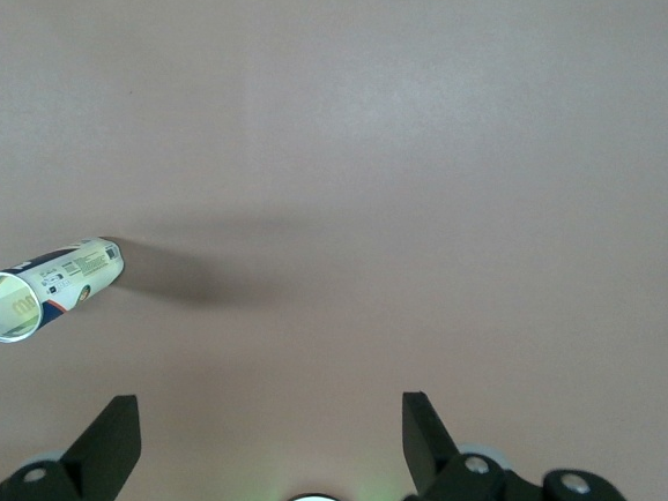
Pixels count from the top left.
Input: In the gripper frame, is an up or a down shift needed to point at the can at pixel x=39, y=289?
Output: Down
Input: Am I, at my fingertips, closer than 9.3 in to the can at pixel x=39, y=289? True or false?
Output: False
